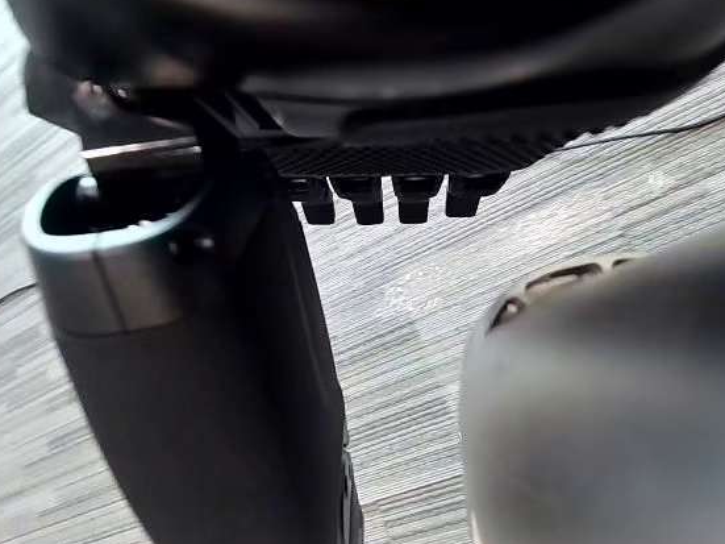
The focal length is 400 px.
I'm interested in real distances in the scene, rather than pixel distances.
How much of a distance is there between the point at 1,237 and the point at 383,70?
1.334 metres

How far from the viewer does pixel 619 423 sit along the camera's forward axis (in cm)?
9.4

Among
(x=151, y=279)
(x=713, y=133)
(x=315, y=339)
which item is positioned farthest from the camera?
(x=713, y=133)

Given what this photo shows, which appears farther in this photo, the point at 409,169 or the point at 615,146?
the point at 615,146

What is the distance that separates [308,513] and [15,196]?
4.318 feet

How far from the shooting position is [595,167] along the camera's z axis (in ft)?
1.745

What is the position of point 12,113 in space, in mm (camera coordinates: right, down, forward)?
(-959, -433, 1084)

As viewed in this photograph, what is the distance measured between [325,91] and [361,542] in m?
0.113

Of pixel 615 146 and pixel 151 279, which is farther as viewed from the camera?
pixel 615 146

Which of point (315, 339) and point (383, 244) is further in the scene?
point (383, 244)

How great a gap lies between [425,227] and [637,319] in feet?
1.626

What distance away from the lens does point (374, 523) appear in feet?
1.870

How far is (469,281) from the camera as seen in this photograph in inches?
22.28

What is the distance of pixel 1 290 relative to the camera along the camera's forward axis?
3.206ft

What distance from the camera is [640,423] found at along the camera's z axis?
92 mm

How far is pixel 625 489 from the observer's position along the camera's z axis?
0.084 meters

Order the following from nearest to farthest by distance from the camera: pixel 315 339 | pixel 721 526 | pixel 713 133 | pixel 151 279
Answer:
pixel 151 279 → pixel 315 339 → pixel 721 526 → pixel 713 133

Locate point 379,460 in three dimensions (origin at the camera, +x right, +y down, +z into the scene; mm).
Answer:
(24, 275, 579)

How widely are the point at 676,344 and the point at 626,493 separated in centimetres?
6.5

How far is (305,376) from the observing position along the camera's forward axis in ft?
0.214

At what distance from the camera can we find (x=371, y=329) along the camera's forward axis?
61.2 centimetres

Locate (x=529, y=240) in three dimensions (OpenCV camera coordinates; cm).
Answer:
(23.1, -4.4, 54.5)

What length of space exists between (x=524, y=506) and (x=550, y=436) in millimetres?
18
